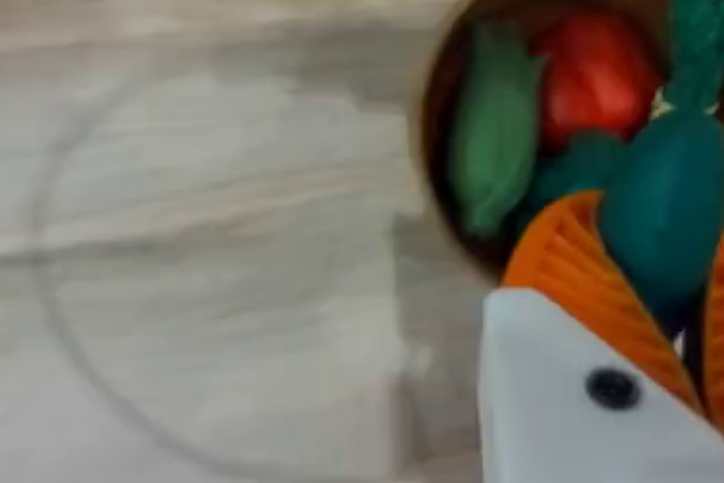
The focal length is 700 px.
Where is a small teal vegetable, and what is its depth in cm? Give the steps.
Location: (495, 135)
Endpoints: (482, 237), (508, 28)
Span in pixels = sqrt((508 - 482)^2 + (237 - 28)^2) = 211 px
True span: about 9.3 cm
Depth = focal length * true span / span in pixels = 700 * 9.3 / 211 = 30.9 cm
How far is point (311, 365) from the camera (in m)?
0.36
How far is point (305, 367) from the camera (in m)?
0.36
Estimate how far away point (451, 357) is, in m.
0.36
